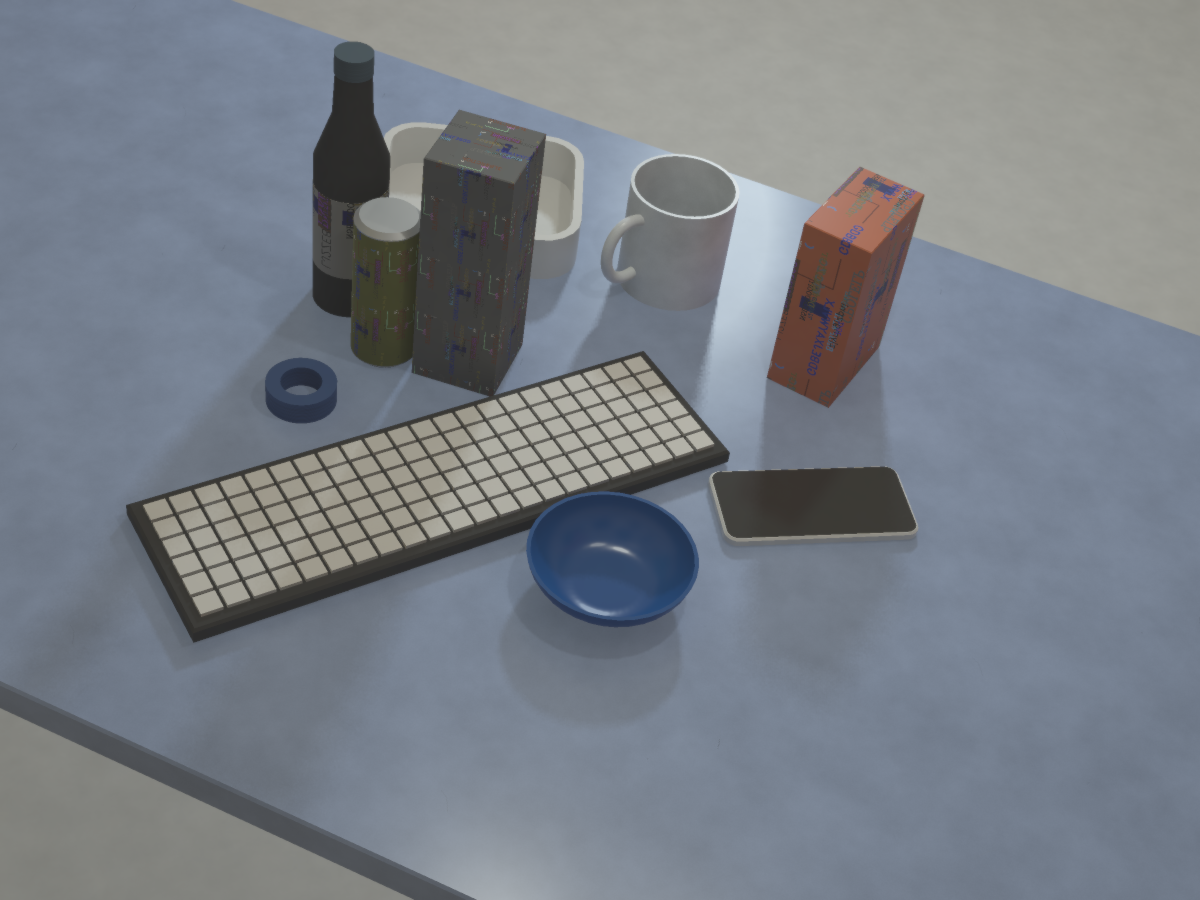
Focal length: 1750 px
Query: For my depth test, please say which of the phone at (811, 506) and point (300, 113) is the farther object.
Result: It's point (300, 113).
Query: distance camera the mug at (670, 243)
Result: It's 4.7 feet away.
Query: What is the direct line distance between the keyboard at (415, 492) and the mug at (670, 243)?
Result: Looks like 1.1 feet.
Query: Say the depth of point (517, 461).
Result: Maybe 4.3 feet.
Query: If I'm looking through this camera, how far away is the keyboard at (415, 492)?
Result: It's roughly 4.2 feet from the lens.
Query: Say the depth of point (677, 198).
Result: Maybe 5.0 feet.
